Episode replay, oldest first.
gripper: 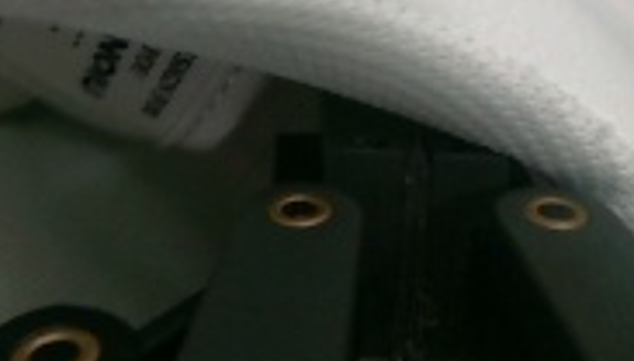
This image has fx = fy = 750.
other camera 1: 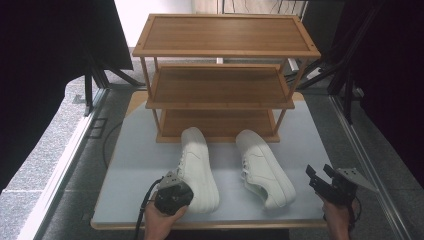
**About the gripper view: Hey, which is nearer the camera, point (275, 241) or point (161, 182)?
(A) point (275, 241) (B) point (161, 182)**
(A) point (275, 241)

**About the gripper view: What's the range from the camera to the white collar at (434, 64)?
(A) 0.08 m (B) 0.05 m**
(A) 0.08 m

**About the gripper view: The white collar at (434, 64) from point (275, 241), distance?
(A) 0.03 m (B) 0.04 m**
(A) 0.03 m

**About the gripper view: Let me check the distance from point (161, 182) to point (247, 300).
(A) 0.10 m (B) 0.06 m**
(A) 0.10 m

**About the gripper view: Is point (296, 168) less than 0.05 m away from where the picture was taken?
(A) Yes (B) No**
(B) No

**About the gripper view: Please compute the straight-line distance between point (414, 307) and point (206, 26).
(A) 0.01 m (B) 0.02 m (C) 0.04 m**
(C) 0.04 m

